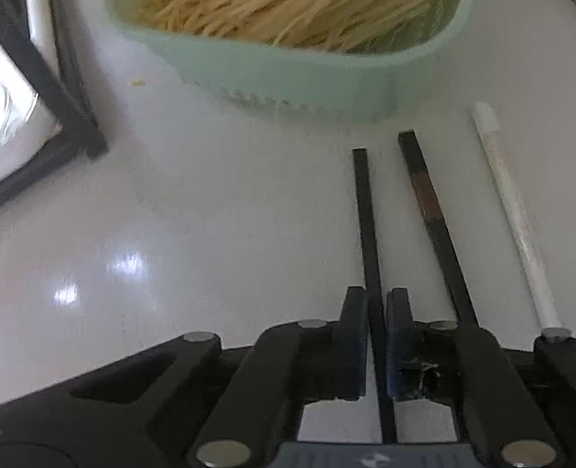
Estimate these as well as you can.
Along the optical axis, the surface at (x=120, y=183) is offset behind the surface at (x=403, y=333) by 0.113 m.
The depth of the surface at (x=383, y=259) is 0.183 m.
The depth of the surface at (x=115, y=202) is 0.213 m.
The surface at (x=309, y=15) is at a depth of 0.172 m.
